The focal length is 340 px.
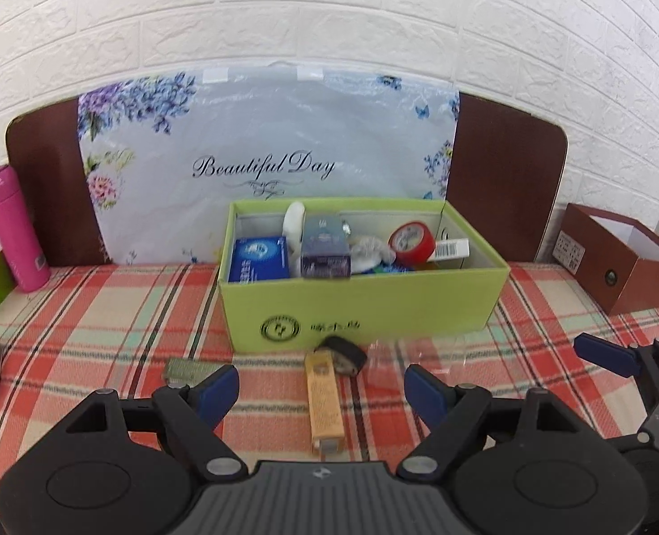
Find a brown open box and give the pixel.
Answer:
[617, 263]

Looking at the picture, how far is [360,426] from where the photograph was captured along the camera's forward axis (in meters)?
0.250

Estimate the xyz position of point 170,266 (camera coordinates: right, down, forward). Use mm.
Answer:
(-218, -3, 423)

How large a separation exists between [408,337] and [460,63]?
1.156ft

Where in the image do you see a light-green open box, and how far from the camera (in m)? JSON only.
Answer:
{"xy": [361, 308], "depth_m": 0.292}

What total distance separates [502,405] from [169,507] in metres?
0.092

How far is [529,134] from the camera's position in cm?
38.8

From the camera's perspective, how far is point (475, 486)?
0.048m

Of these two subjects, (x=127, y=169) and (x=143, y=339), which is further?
(x=127, y=169)

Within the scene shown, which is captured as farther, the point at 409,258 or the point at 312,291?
the point at 409,258

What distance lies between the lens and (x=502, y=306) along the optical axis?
15.27 inches

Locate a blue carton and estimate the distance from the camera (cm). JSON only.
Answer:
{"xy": [258, 265], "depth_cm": 31.4}

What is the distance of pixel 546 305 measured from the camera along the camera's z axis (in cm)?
39.4

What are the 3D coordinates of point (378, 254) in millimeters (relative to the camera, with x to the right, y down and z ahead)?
(47, -13, 324)

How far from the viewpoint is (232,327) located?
0.925ft

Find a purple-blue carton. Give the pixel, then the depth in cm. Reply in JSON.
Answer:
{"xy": [326, 250], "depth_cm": 26.3}

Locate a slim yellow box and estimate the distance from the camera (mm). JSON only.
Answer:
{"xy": [323, 402], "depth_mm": 236}

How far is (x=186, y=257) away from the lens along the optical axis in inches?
17.20

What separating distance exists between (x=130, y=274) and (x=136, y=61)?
287mm

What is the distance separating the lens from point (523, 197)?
17.32 inches

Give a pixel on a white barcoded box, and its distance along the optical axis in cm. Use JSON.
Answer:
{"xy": [451, 250], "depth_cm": 34.0}

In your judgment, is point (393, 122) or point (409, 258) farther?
point (393, 122)

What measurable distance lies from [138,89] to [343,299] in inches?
13.36
